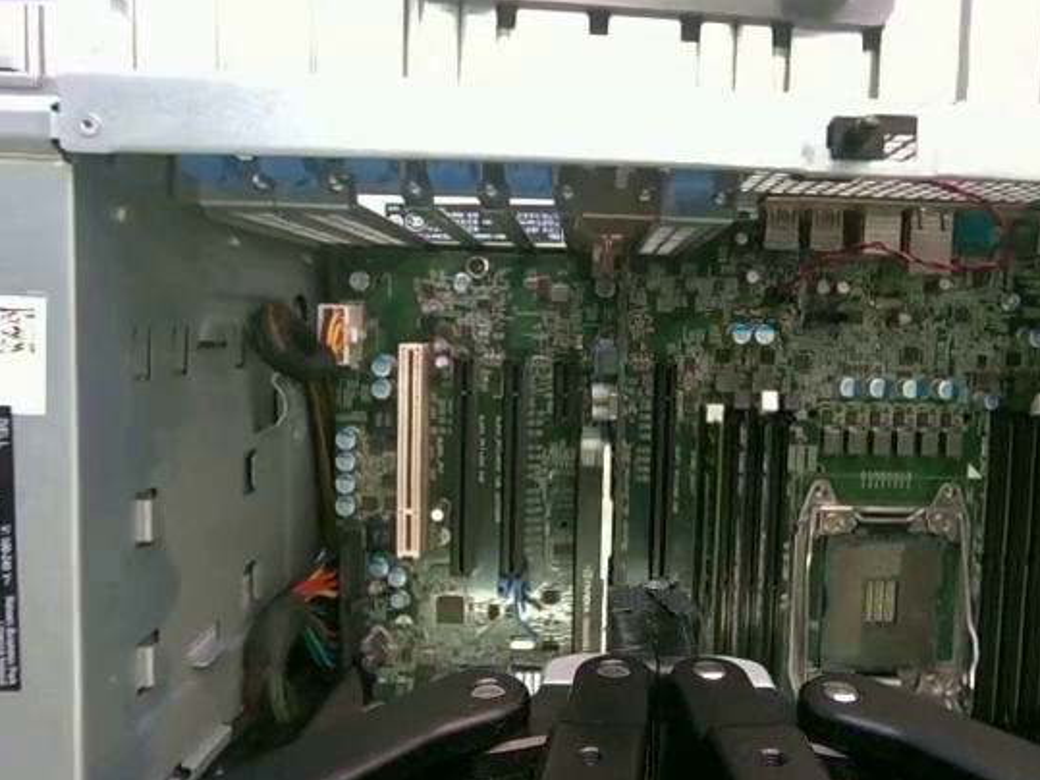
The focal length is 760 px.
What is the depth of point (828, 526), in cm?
31.6
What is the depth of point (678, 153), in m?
0.16
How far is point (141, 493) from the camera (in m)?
0.19
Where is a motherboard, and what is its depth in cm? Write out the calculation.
Location: (743, 427)
Endpoints: (336, 446), (994, 455)
Span in the image = sqrt((994 - 336)**2 + (455 - 446)**2) = 658 px
Actual span ~ 27.4 cm
Depth = focal length * actual span / span in the image = 760 * 27.4 / 658 = 31.6 cm
